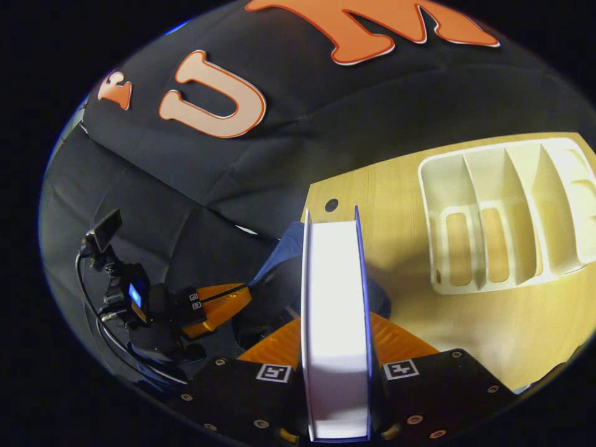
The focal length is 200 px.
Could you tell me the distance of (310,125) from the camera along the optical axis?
1.380 ft

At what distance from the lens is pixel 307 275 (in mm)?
130

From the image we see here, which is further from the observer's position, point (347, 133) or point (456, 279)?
point (347, 133)

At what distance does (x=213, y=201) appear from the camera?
79.6cm

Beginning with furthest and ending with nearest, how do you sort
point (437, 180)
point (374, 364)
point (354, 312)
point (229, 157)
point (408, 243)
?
point (229, 157) > point (408, 243) > point (437, 180) > point (354, 312) > point (374, 364)

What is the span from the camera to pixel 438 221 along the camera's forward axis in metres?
0.348

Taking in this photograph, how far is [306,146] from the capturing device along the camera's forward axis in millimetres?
522

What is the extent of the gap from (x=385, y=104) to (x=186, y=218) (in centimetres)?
83.1

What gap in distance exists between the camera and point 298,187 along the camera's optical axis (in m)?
0.790

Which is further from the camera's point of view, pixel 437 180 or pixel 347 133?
pixel 347 133

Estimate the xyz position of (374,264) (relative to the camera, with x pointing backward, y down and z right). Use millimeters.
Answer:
(-464, 117, 190)

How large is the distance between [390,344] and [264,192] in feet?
2.523

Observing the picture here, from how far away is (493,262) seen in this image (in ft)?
0.782

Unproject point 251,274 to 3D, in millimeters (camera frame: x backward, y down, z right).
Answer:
(-995, 299, -248)

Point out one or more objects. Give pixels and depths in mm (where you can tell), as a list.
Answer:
- book (335, 292): 119 mm
- bookshelf (508, 216)
- light wooden table (490, 323)
- bag (288, 245): 536 mm

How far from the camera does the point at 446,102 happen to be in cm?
24.1

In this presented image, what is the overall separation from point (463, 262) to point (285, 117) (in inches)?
20.67

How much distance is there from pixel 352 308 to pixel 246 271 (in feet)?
3.067
